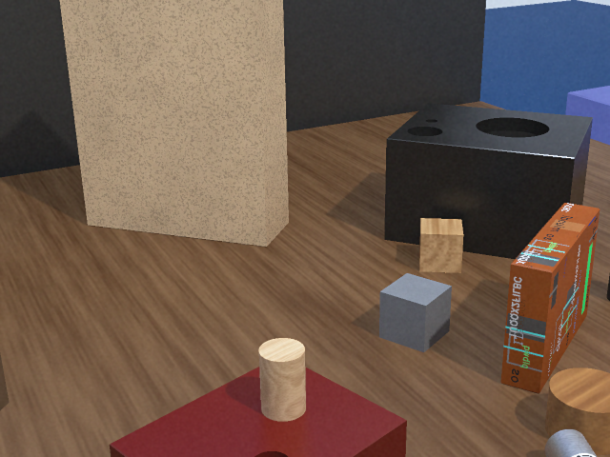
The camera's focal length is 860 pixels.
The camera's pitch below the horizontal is 23°.
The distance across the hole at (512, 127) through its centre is 2.0 inches.
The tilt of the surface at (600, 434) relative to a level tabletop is 90°.
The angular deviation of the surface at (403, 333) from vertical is 0°.
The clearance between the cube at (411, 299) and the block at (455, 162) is 4.1 inches.
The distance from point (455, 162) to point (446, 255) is 2.5 inches.
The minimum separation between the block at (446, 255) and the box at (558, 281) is 2.7 inches.
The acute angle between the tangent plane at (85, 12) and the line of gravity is 0°.
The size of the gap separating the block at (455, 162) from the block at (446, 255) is 0.3 inches.
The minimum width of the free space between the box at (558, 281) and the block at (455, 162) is 2.5 inches.
